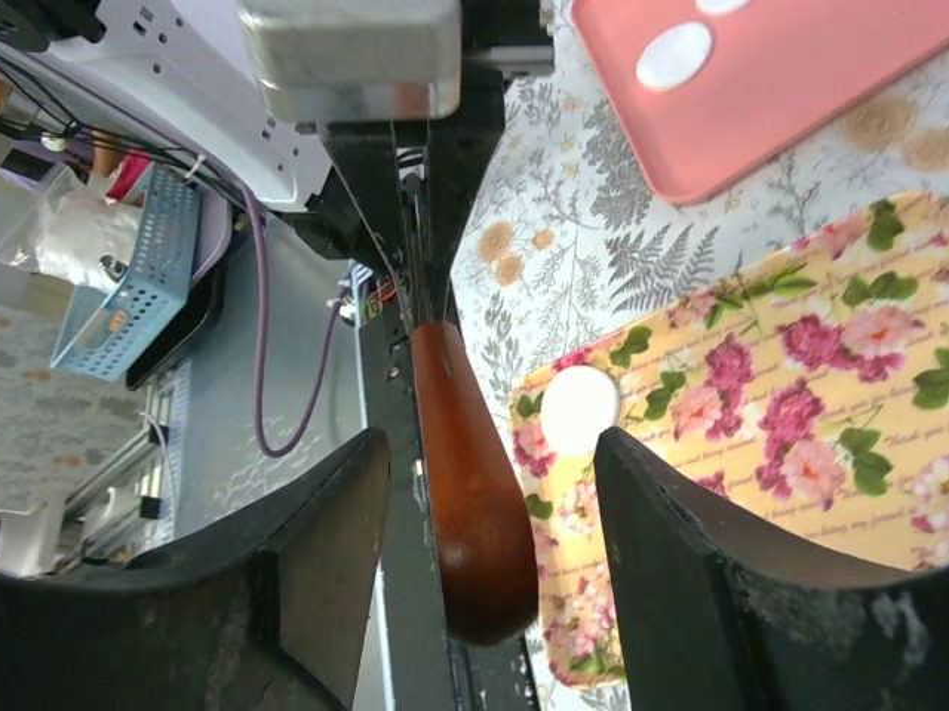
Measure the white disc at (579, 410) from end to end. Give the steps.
Real size ≈ 6.3 cm
Opposite edges: (572, 456), (587, 366)
Size in the image = sqrt((587 - 572)^2 + (456 - 366)^2) = 91 px
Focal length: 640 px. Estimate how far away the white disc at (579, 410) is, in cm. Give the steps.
Distance = focal length * real size / size in the image = 640 * 6.3 / 91 = 44.3 cm
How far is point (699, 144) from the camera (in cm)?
46.8
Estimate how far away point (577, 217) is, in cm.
52.6
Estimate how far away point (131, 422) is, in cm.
221.1
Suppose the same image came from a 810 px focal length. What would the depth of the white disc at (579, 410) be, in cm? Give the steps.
Distance = focal length * real size / size in the image = 810 * 6.3 / 91 = 56.1 cm
